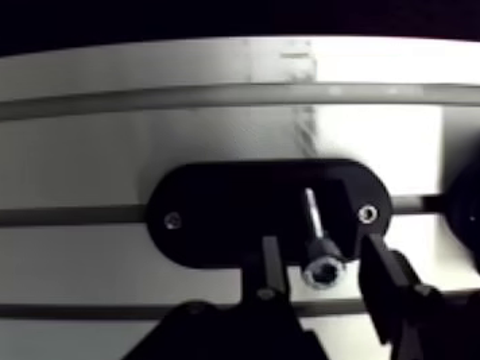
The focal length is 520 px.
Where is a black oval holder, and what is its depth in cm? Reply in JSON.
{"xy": [201, 212], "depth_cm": 21.4}
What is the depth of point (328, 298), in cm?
24.0
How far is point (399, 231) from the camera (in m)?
0.228
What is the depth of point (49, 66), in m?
0.205
